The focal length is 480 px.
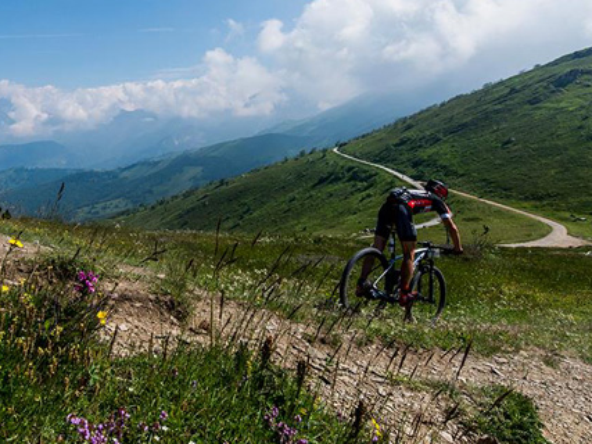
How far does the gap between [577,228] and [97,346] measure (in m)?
97.6

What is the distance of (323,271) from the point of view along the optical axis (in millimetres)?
19595

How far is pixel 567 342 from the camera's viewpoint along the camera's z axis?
45.4 ft

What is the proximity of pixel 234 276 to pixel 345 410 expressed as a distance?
7762 mm

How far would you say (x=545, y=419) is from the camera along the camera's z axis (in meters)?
7.85

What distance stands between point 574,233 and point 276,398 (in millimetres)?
87206

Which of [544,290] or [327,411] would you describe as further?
[544,290]

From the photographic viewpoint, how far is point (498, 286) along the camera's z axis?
21894 mm

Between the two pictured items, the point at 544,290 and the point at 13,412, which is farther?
the point at 544,290

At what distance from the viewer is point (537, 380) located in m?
10.2

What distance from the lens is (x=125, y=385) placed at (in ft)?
12.3

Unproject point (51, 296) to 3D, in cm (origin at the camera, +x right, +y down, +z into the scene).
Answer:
(-229, 70, 419)

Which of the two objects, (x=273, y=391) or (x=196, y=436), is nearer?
(x=196, y=436)

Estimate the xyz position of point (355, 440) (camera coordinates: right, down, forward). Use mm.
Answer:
(458, 1818, 4198)

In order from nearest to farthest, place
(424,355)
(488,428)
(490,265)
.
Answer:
(488,428) → (424,355) → (490,265)

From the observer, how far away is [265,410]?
4.35m

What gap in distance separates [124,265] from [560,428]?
7483mm

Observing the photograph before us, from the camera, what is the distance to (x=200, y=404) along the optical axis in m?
3.82

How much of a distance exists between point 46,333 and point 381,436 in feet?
9.78

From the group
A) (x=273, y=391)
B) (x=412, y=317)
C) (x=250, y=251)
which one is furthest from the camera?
(x=250, y=251)

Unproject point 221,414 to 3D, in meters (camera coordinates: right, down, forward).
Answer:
(-0.63, 1.57, 3.89)

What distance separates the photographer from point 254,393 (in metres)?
4.40

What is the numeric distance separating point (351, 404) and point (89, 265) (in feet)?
15.4
